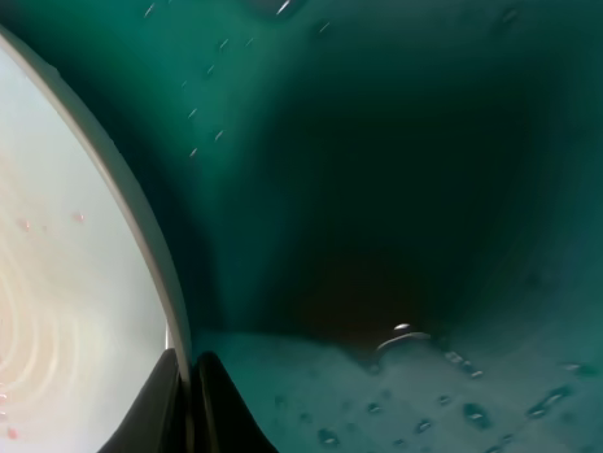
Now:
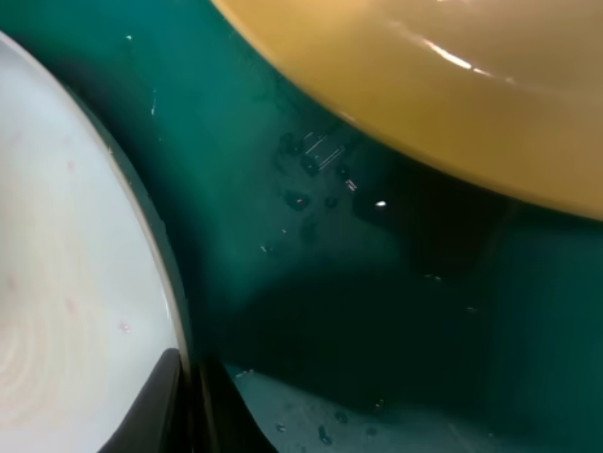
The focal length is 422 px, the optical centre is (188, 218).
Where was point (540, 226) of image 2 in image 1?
out of view
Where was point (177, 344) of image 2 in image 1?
[106, 192]
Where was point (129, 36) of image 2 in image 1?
out of view
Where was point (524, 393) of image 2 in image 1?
[410, 85]
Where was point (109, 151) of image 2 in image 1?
out of view
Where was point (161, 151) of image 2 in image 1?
[36, 16]
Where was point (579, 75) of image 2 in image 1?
out of view
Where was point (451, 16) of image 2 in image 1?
out of view
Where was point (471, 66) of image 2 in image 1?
out of view
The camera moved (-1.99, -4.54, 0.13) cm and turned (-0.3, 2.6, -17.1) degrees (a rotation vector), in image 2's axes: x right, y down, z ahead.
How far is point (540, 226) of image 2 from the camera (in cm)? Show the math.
In image 1: out of view, so can't triangulate
Depth ≈ 7.3 cm
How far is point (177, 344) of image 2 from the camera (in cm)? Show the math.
In image 1: (106, 192)
Lens distortion: small
Corrected for the turn = (106, 192) rotated by (0.3, -2.6, 17.1) degrees = (98, 164)
Shift in y = 164 - 344 = -180 px
Pixels from centre = 164 - 218 = -54 px
Depth = (focal length · move down - pixels from centre · move ahead) / shift = (422 · (-4.54) - (-54) · 0.13) / (-180) = (-1915.88 - (-7.02)) / (-180) = -1908.86 / (-180) = 10.6 cm
